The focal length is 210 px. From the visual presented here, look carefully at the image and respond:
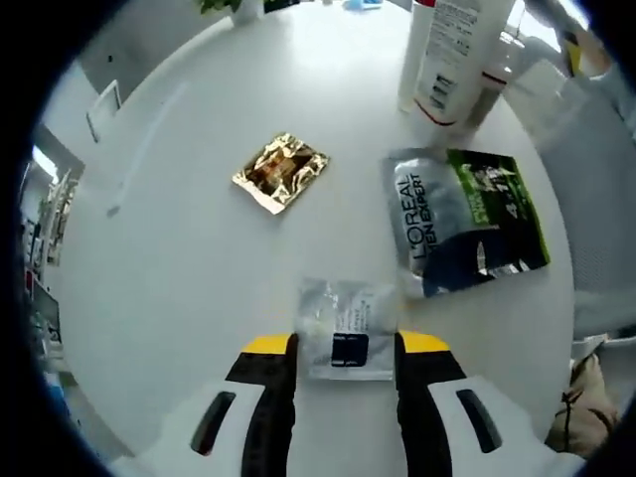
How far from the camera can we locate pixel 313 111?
175 millimetres

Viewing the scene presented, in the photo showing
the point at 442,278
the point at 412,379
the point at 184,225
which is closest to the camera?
the point at 412,379

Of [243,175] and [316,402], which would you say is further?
[243,175]

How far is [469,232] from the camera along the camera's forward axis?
13.3 centimetres

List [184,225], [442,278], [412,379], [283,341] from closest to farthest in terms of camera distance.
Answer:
1. [412,379]
2. [283,341]
3. [442,278]
4. [184,225]

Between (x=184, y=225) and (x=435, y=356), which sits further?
(x=184, y=225)

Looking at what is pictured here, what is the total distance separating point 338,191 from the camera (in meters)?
0.150

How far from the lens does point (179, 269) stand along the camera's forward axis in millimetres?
140

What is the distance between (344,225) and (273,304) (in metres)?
0.072

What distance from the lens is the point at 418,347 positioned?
8.2 cm

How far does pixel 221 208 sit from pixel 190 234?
3.7 centimetres

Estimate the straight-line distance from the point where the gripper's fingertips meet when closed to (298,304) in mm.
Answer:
27

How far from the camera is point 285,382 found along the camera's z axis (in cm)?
6.7

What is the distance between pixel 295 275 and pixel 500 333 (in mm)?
160

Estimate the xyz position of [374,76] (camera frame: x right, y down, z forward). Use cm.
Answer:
(4.3, -20.4, 19.2)

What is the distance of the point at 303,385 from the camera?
0.382 ft

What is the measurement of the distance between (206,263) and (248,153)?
0.337ft

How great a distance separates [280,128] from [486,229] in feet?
0.647

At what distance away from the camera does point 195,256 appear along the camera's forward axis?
142 mm

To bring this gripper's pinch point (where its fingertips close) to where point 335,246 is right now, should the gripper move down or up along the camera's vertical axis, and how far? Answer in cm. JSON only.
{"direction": "up", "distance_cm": 4.9}

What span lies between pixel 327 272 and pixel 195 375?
0.142 metres

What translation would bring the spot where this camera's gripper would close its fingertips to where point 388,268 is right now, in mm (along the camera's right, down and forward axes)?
(34, -35, 9)

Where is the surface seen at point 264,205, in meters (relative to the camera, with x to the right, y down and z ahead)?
(-0.055, -0.029, 0.148)

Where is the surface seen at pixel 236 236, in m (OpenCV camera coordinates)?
(-0.077, -0.006, 0.145)

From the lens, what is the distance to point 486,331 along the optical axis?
0.382 feet

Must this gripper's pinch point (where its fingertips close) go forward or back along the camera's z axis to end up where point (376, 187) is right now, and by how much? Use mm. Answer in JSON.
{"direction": "forward", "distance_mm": 25}
